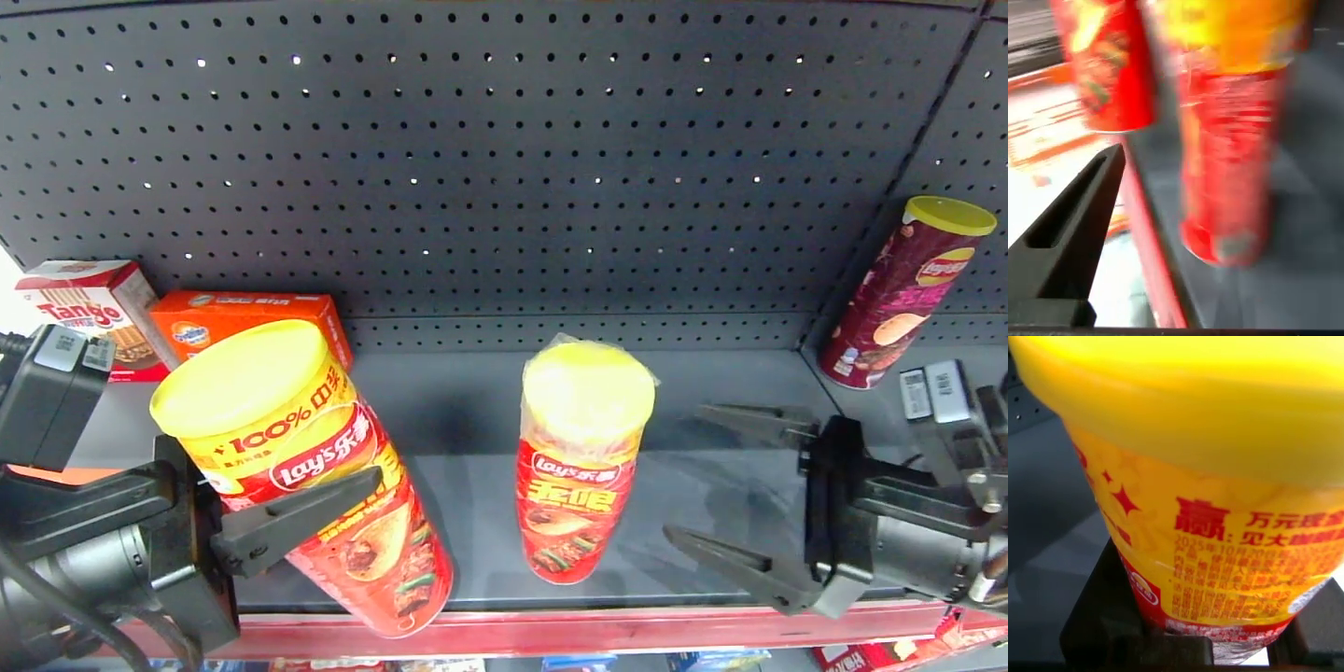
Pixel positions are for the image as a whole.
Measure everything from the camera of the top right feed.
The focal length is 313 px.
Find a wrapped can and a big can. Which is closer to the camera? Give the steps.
Wrapped can: pixel (1225, 165), depth ≈ 20.0 cm
Big can: pixel (1102, 61), depth ≈ 24.4 cm
Depths: 20.0 < 24.4
Answer: wrapped can
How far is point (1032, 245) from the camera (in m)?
0.078
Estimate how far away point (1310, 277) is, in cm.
24.0
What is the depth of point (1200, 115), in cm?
18.6
